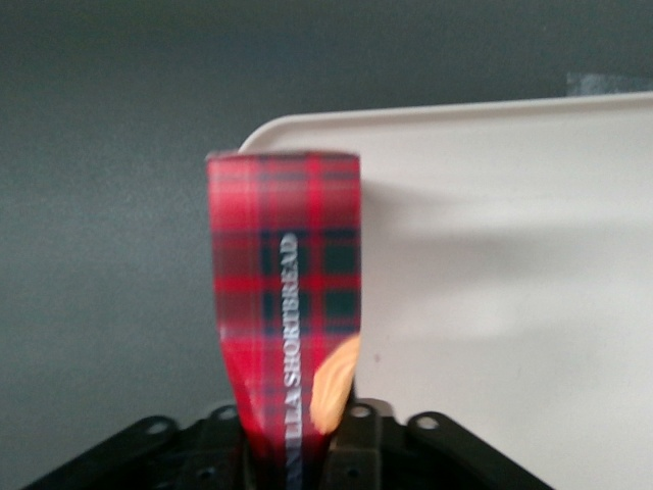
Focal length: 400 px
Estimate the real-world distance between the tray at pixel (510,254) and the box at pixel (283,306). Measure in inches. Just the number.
6.1
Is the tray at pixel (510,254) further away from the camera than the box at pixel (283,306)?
yes
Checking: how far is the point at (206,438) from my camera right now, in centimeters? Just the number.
10.3
